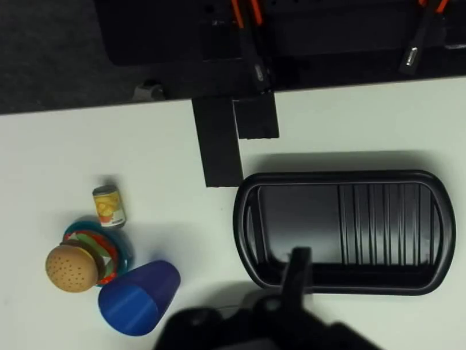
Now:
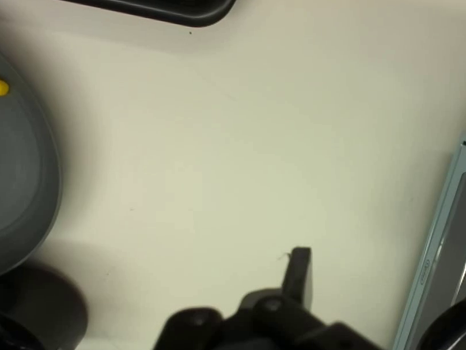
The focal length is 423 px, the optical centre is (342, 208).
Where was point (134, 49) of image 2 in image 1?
[375, 303]
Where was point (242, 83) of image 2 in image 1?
[450, 312]
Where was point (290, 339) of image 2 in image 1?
on the gripper
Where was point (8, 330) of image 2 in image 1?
out of view
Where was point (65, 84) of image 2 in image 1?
hidden
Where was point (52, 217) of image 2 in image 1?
out of view
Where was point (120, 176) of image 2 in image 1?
out of view
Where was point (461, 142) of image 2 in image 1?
out of view
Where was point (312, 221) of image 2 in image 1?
out of view
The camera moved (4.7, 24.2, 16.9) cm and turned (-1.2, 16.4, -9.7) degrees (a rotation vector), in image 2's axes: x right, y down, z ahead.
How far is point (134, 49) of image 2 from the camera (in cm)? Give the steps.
In image 1: (375, 303)
Lens distortion: small
Corrected for the turn = (375, 303) rotated by (1.2, -16.4, 9.7) degrees = (237, 290)
Shift in y = 290 - 49 = 241 px
Pixels from centre = 290 - 208 = 82 px
Depth = (focal length * move down - pixels from centre * move ahead) / shift = (423 * 24.2 - 82 * 16.9) / 241 = (10236.6 - 1385.8) / 241 = 8850.8 / 241 = 36.7 cm
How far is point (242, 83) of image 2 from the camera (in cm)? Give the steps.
In image 1: (450, 312)
Lens distortion: small
Corrected for the turn = (450, 312) rotated by (1.2, -16.4, 9.7) degrees = (309, 306)
Shift in y = 306 - 83 = 223 px
Pixels from centre = 306 - 208 = 98 px
Depth = (focal length * move down - pixels from centre * move ahead) / shift = (423 * 24.2 - 98 * 16.9) / 223 = (10236.6 - 1656.2) / 223 = 8580.4 / 223 = 38.5 cm
